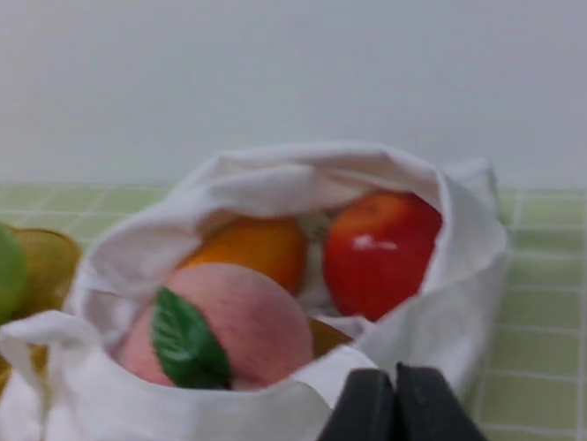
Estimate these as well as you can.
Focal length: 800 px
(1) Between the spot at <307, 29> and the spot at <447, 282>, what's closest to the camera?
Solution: The spot at <447, 282> sits closer.
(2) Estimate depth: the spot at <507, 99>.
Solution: I'd say 56 centimetres.
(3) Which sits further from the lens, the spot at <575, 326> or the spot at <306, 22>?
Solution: Looks like the spot at <306, 22>.
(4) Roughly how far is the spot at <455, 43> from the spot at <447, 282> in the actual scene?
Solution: Estimated: 26 centimetres.
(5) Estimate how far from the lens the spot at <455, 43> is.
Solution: 55 centimetres or so.
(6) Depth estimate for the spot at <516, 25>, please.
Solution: Approximately 53 centimetres.
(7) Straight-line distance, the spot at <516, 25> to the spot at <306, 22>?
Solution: Around 15 centimetres.
